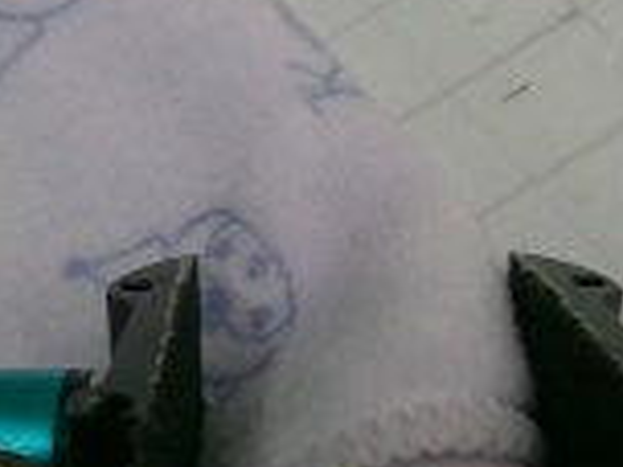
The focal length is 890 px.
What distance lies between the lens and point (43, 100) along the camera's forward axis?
12.6cm

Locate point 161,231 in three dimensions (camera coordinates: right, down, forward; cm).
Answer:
(-1.9, 0.0, 11.1)

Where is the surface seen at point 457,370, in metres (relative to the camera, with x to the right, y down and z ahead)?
(0.014, 0.013, 0.084)

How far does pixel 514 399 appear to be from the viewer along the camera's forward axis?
8.5 cm

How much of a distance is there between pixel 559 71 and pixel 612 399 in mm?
71

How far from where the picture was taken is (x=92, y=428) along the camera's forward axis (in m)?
0.070

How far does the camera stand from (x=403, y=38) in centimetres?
14.0

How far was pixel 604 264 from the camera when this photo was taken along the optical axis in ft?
0.386

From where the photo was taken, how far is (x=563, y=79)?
0.133 meters

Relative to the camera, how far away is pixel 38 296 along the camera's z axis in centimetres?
11.0

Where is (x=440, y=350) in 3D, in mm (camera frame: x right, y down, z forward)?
(12, 11, 86)

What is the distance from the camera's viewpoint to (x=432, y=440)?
8.0 cm

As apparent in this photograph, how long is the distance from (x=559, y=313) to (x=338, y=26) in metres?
0.073

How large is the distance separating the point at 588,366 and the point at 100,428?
0.042m

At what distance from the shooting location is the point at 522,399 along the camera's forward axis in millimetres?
86
